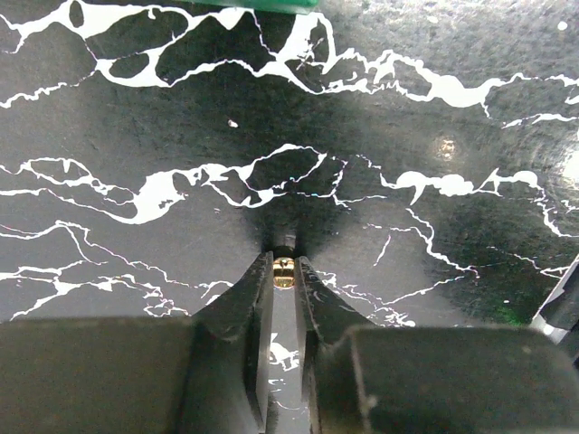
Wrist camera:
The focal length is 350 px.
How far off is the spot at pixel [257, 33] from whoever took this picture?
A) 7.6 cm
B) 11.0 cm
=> B)
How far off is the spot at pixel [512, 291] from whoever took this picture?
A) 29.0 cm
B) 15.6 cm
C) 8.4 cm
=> B)
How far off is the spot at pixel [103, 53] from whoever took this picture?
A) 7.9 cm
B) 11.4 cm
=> B)
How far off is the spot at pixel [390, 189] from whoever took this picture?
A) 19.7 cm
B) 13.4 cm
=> B)
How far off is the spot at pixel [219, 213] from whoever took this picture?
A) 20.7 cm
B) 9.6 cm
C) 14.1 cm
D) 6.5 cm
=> C)
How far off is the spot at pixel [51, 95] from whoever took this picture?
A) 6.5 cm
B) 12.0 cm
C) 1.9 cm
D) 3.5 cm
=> B)
